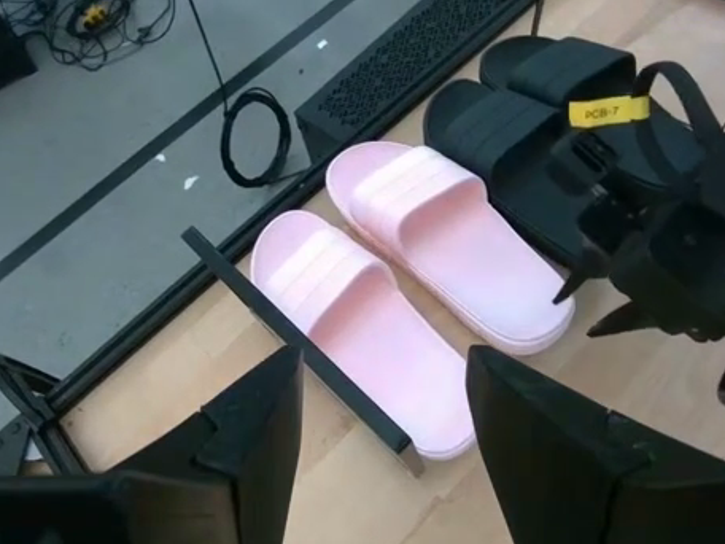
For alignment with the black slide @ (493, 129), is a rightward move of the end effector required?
Yes.

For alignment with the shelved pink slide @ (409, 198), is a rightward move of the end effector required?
Yes.

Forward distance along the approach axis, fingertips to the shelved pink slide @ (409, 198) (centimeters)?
33.5 cm.

